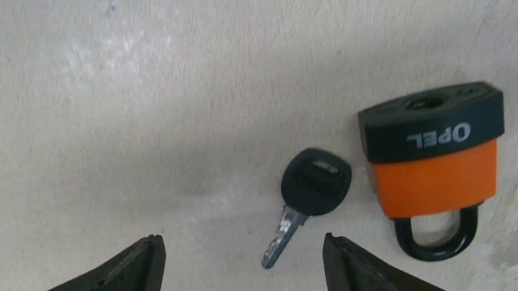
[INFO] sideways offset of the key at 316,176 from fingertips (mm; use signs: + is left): -29
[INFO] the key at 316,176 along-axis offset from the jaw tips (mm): 26
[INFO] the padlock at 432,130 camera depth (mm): 130
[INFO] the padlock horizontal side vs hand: right
